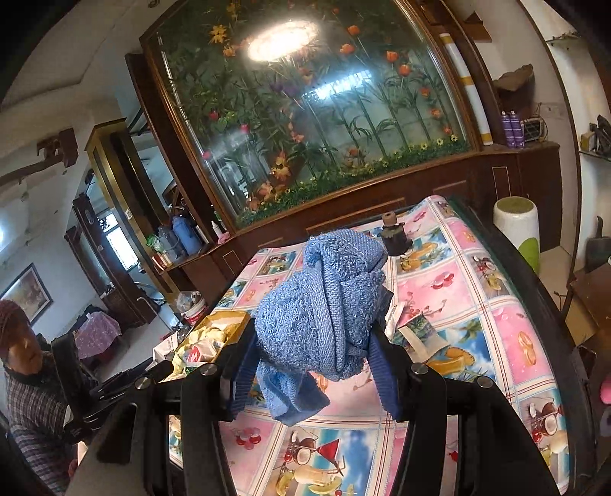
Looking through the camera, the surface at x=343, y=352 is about 10 cm away.
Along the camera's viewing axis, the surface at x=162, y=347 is 24 cm out.
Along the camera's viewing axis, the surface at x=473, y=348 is 25 cm out.
